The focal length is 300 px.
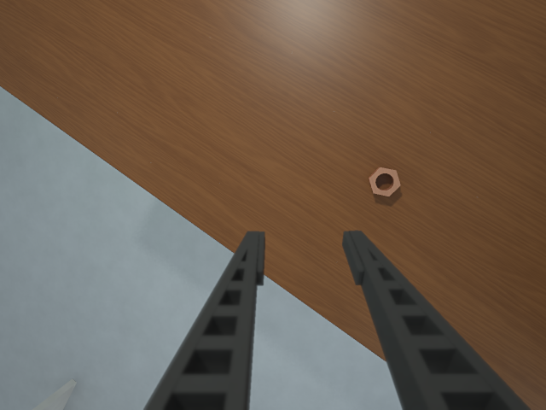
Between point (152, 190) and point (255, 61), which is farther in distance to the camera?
point (152, 190)

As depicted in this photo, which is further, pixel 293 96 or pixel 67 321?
pixel 67 321

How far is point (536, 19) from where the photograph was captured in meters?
0.252

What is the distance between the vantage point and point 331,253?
0.323 m

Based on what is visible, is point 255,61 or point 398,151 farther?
point 255,61

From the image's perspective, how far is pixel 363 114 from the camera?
0.971 feet

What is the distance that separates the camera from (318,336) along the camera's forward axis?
50.93 inches

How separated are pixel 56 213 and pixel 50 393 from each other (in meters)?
1.093

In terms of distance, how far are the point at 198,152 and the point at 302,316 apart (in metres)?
1.120

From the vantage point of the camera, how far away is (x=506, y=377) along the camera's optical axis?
0.968ft

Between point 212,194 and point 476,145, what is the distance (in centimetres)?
27.2

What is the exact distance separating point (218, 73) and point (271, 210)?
0.161 m

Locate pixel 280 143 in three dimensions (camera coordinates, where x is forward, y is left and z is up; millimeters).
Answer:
(321, -8, 66)

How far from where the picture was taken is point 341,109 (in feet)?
0.987

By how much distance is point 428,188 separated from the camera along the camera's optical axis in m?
0.290

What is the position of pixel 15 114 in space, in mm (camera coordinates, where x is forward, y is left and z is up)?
(1552, 1335, 467)

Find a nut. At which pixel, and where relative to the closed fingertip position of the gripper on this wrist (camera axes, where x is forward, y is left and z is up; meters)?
[392,186], offset (0.181, -0.104, 0.029)

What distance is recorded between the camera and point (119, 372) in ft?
5.271
